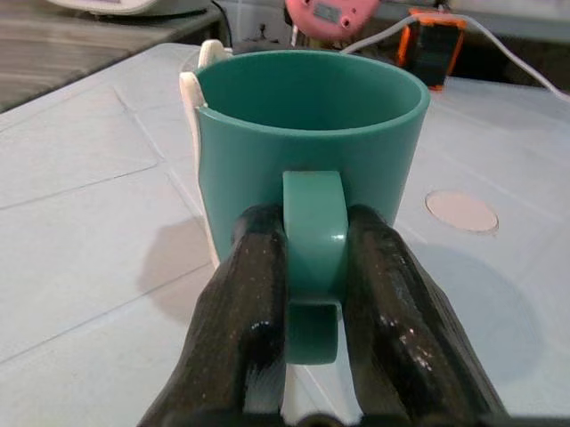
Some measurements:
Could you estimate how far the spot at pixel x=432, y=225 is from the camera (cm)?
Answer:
Approximately 23 centimetres
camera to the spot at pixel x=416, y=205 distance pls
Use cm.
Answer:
Approximately 25 centimetres
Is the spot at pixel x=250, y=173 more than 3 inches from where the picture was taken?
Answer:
Yes
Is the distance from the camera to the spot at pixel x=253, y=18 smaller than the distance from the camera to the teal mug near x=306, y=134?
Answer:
No
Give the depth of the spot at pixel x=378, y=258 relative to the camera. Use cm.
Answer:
Approximately 7 centimetres
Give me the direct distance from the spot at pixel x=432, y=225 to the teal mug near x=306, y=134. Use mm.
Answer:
Approximately 175 millimetres
